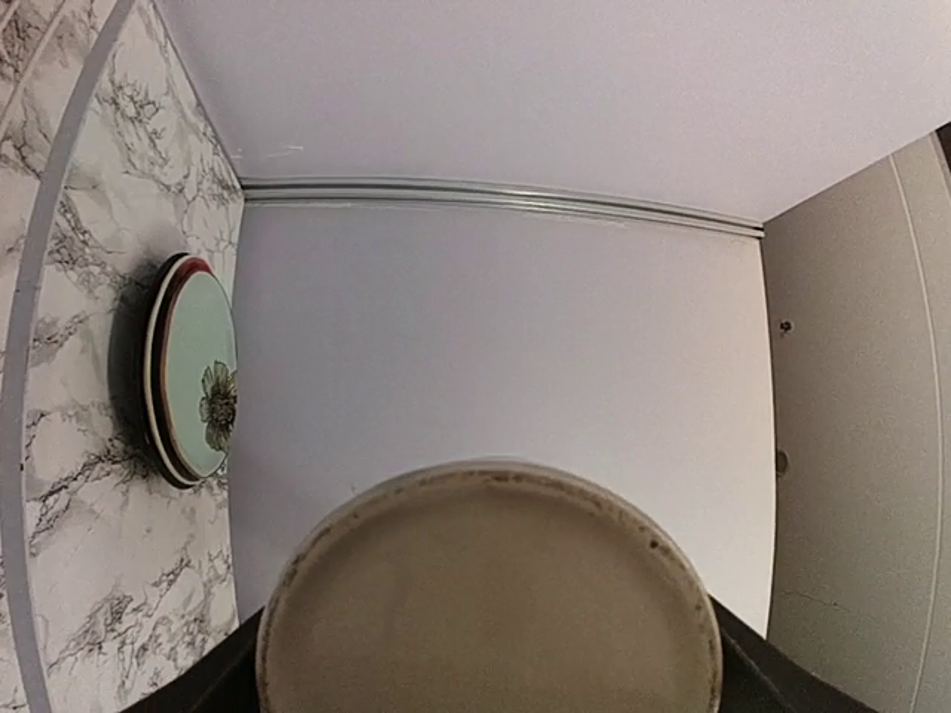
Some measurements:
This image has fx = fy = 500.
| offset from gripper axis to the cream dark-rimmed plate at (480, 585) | 0.2 cm to the left / 2.6 cm up |
